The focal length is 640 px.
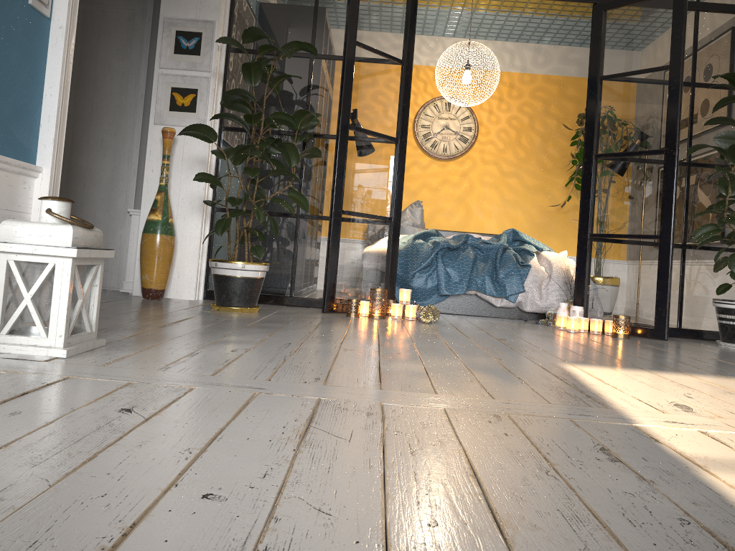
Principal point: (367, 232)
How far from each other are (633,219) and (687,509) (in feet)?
11.4

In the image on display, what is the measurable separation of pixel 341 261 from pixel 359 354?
171 centimetres

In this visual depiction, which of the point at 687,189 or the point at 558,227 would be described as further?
the point at 558,227

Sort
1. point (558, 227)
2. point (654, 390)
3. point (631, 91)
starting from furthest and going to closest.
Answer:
point (558, 227), point (631, 91), point (654, 390)

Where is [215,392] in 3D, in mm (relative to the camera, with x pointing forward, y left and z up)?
(1563, 374, -396)

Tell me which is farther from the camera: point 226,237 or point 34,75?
point 226,237

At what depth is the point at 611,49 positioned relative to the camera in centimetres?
441

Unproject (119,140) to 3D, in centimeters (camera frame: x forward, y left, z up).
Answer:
(475, 185, 68)

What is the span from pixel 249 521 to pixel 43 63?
2.00 metres

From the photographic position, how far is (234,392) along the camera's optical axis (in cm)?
159

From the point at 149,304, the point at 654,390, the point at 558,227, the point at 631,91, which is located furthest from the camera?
the point at 558,227

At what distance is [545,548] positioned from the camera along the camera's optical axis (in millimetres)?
822

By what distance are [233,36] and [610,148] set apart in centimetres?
276

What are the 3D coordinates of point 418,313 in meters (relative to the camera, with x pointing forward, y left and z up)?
(4.01, -0.32, -0.52)

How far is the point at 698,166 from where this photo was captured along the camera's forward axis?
4459 millimetres

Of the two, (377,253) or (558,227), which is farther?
(558,227)

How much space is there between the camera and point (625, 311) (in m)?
4.18

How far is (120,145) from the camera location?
474 centimetres

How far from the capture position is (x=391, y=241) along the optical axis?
14.4 ft

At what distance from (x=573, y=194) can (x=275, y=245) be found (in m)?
4.00

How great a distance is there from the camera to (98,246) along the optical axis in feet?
6.87

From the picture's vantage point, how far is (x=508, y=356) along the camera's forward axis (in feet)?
8.87

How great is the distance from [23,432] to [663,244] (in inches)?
151
